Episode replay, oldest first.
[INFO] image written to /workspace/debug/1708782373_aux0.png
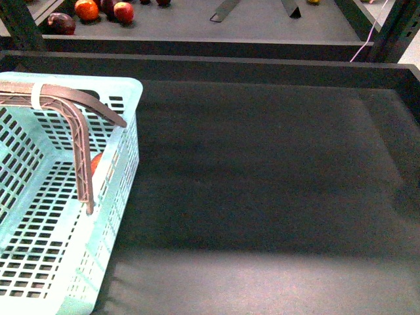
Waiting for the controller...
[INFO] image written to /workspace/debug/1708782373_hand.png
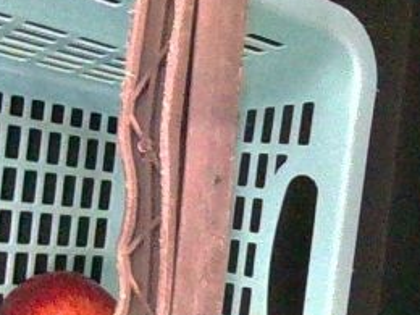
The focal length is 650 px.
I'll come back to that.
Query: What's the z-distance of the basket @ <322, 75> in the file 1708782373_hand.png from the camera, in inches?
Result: 13.9 inches
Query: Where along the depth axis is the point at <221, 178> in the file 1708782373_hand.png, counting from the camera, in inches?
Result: 5.9 inches
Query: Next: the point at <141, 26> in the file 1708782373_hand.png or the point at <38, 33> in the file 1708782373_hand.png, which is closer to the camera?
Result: the point at <141, 26> in the file 1708782373_hand.png
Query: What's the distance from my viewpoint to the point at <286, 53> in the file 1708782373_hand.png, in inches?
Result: 13.8 inches
